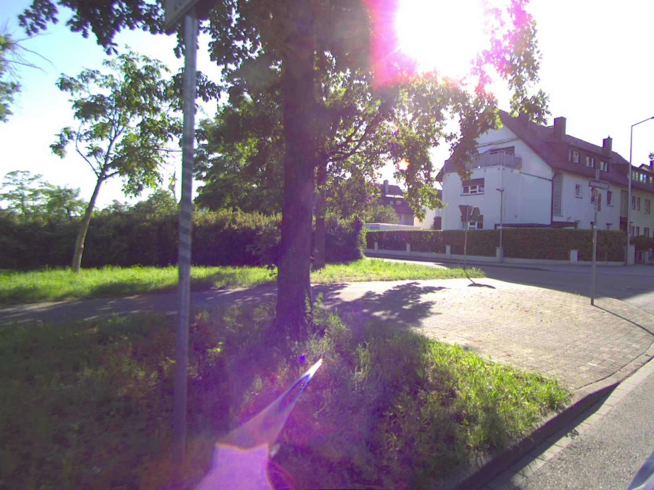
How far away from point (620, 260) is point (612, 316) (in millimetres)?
20773

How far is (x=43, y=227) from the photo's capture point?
16663mm

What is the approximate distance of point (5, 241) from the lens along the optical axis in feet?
48.9

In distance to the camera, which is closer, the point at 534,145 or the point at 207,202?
the point at 207,202

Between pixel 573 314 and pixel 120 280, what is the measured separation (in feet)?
31.7

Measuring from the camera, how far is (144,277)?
1020 centimetres

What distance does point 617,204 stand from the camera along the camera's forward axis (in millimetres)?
34737

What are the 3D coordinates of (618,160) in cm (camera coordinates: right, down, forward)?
(2859, -796, 3831)

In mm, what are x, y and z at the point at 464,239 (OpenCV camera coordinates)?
(9786, -396, 28201)

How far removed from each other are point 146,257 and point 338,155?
8.70 meters

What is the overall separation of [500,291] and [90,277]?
10.4m

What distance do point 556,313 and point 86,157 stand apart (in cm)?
1225

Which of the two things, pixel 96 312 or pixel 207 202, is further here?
pixel 96 312

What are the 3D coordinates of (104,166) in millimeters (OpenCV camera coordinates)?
(-6254, -2122, 11744)

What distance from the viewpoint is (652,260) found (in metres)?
26.4

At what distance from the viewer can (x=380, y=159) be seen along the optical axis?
16182mm

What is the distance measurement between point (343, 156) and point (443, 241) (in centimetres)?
1866

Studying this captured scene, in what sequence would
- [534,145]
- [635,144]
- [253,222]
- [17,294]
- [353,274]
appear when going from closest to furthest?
[17,294]
[353,274]
[253,222]
[635,144]
[534,145]

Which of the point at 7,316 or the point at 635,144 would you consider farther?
the point at 635,144

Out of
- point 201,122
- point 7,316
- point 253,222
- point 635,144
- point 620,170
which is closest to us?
point 201,122

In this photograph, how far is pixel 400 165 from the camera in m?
15.0

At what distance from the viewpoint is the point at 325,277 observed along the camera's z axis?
38.2 ft

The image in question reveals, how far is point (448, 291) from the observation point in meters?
10.1
